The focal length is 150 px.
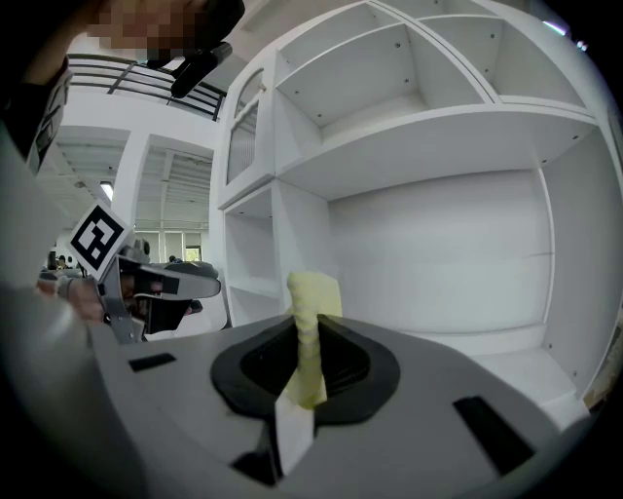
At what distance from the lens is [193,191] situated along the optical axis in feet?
8.44

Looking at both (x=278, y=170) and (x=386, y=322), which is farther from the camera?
(x=386, y=322)

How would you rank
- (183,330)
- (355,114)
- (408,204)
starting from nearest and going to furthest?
(408,204) → (355,114) → (183,330)

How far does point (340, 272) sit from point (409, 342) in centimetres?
44.2

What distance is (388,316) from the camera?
0.40 meters

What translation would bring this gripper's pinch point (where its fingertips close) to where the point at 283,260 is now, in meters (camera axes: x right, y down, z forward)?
(-0.048, -0.021, 0.191)

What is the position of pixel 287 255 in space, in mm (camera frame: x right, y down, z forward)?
(-49, 23, 307)

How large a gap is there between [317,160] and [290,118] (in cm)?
24.5

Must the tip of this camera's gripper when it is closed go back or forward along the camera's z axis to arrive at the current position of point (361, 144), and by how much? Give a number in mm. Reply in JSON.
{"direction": "forward", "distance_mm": 94}

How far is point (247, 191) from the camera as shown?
0.35 m

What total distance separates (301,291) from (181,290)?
0.454 ft

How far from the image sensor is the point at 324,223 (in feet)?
1.46

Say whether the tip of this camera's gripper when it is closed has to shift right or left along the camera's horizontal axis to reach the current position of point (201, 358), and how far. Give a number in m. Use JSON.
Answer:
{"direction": "left", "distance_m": 0.038}

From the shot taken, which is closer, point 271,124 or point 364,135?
point 364,135

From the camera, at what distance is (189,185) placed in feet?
7.57

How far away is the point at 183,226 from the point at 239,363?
6113mm

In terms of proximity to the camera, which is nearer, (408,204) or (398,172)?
(398,172)

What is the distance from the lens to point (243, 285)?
1.319 feet

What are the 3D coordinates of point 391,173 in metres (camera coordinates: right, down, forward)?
(0.188, -0.164, 0.296)

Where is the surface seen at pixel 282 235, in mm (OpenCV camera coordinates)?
(-58, -20, 301)

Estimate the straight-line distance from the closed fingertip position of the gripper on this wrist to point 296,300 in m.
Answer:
0.02

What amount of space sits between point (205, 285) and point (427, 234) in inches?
18.97

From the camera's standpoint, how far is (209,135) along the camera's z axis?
52.70 inches

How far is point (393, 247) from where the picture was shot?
39.0 centimetres

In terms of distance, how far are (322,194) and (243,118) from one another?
1.239 feet

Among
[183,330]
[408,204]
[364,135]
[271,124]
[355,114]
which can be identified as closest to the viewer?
[364,135]

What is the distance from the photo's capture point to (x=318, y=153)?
0.743 ft
